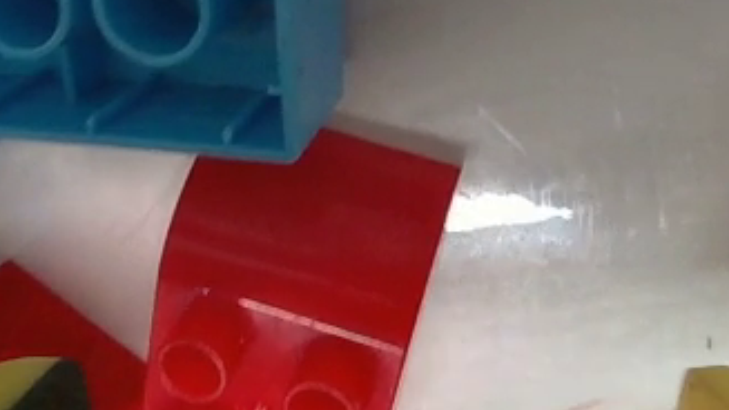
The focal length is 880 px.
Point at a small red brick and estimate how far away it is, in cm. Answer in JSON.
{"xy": [295, 339], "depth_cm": 10.3}
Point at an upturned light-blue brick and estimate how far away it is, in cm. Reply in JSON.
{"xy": [39, 7], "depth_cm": 9.9}
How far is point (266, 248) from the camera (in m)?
0.103
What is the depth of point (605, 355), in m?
0.117
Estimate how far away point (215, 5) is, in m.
0.090
